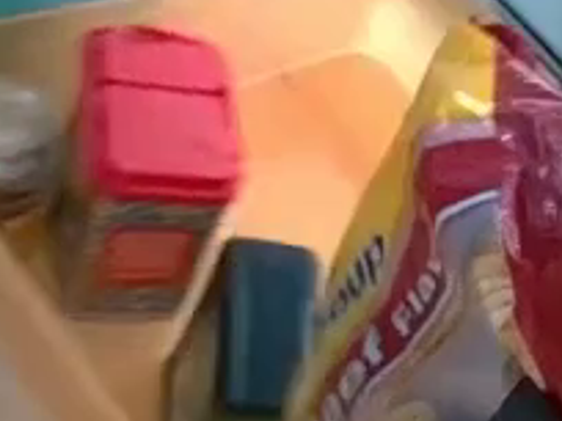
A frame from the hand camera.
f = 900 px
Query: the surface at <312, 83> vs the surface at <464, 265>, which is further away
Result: the surface at <312, 83>
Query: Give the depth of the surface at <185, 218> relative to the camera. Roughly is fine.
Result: 0.30m
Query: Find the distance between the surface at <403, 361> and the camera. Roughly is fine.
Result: 0.13m
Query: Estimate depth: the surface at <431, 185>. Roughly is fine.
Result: 0.13m
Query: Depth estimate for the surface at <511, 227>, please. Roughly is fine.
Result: 0.11m
